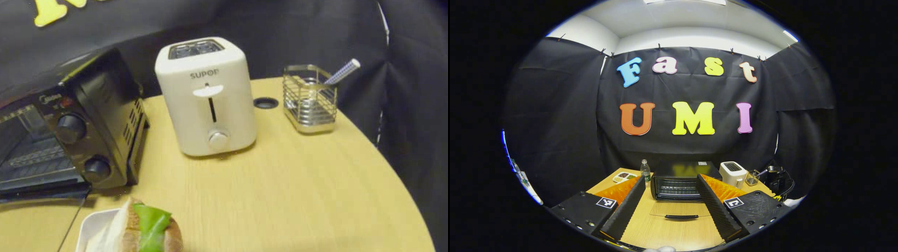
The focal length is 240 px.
> Looking at this photo, what's the depth of the black electric oven at <51, 127>?
a: 98 mm b: 213 mm
b
> How far into the scene is the white toaster at <206, 95>, counting from the camera?
a: 563 mm b: 1215 mm c: 121 mm d: 261 mm
d
> Need depth of the surface at <24, 221> from the camera.
a: 237 mm b: 387 mm c: 145 mm d: 89 mm
a
